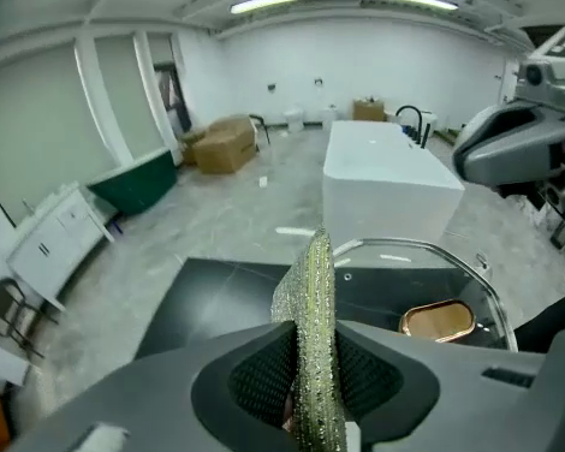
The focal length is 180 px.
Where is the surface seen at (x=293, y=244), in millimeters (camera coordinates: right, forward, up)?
(82, 1322, -137)

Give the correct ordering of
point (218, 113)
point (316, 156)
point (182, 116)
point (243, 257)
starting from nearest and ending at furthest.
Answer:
point (243, 257)
point (316, 156)
point (182, 116)
point (218, 113)

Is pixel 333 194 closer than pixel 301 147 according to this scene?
Yes

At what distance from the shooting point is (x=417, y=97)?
295.1cm

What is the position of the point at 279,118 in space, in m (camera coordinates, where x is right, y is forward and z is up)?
(-0.139, 4.302, 2.752)

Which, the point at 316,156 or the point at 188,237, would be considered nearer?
the point at 188,237

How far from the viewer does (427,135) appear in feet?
3.233

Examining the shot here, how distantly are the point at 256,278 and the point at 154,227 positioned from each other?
2074mm

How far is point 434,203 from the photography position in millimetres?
757

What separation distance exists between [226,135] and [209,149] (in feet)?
1.053

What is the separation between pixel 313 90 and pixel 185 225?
159.02 inches

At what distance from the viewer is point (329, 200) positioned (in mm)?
961

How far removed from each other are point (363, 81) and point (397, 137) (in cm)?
319.5

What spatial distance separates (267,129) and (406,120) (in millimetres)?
3493

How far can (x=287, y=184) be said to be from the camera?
2026mm

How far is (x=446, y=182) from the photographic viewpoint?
0.703 meters

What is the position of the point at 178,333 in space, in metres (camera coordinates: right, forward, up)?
(-0.138, 0.200, -0.135)

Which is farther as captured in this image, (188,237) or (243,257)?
(188,237)

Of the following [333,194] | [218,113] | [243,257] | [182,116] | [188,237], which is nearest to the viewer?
[333,194]

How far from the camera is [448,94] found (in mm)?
2576

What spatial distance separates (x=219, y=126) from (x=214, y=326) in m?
2.993

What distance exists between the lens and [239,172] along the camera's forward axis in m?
2.488

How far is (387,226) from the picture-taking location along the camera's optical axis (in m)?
0.936
